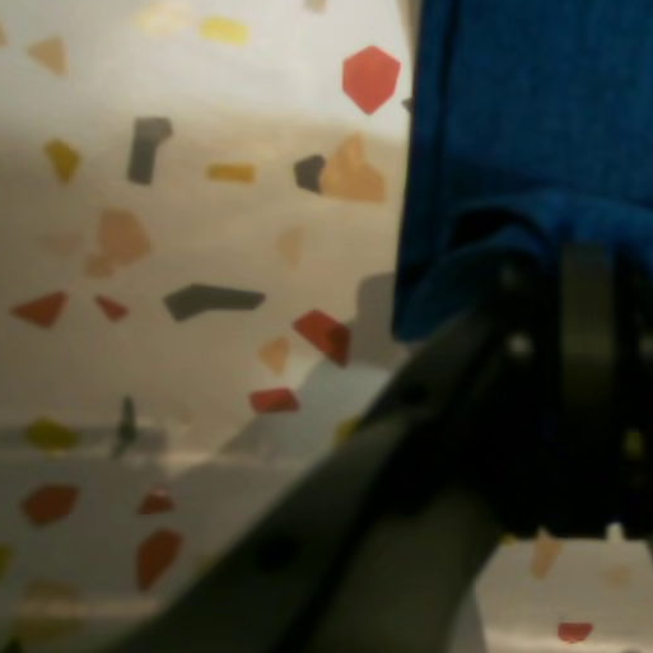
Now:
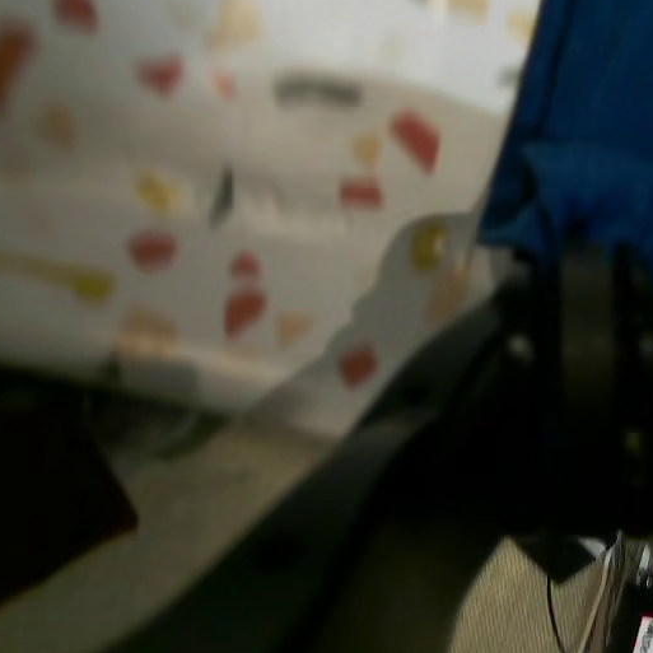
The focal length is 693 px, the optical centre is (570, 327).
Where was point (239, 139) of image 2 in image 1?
[137, 364]
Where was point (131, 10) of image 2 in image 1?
[2, 250]
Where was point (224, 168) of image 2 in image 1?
[124, 399]
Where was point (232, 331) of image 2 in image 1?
[146, 583]
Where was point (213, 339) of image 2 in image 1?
[125, 594]
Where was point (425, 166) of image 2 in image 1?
[338, 359]
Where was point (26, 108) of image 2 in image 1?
out of view
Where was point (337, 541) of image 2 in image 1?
on the gripper
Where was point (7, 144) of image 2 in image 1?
out of view
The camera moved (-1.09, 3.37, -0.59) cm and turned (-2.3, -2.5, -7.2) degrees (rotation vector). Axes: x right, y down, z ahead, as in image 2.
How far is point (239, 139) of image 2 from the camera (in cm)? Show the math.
Match in image 1: (137, 364)
Lens distortion: small
Without the rotation = (137, 364) rotated by (2.3, 2.5, 7.2) degrees = (178, 284)
Shift in y = 284 - 139 = 145 px
Pixels from centre = 284 - 327 = -43 px
Depth = (focal length × move down - pixels from centre × move ahead) / shift = (693 × 3.37 - (-43) × (-0.59)) / 145 = (2335.41 - 25.37) / 145 = 2310.04 / 145 = 15.9 cm
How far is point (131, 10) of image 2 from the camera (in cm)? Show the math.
Match in image 1: (2, 250)
Lens distortion: small
Without the rotation = (2, 250) rotated by (2.3, 2.5, 7.2) degrees = (62, 158)
Shift in y = 158 - 10 = 148 px
Pixels from centre = 158 - 327 = -169 px
Depth = (focal length × move down - pixels from centre × move ahead) / shift = (693 × 3.37 - (-169) × (-0.59)) / 148 = (2335.41 - 99.71) / 148 = 2235.7 / 148 = 15.1 cm
